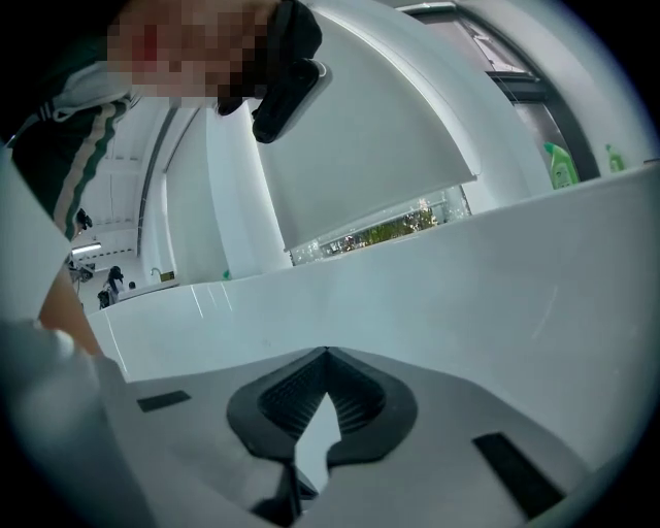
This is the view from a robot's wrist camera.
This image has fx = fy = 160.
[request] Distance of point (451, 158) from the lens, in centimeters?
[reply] About 38.0 cm
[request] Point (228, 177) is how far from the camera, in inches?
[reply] About 22.9 in
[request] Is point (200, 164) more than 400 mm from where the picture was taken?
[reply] Yep
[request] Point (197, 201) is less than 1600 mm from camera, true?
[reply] Yep
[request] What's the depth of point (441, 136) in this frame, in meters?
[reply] About 0.367 m
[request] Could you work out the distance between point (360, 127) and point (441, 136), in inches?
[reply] About 11.3 in
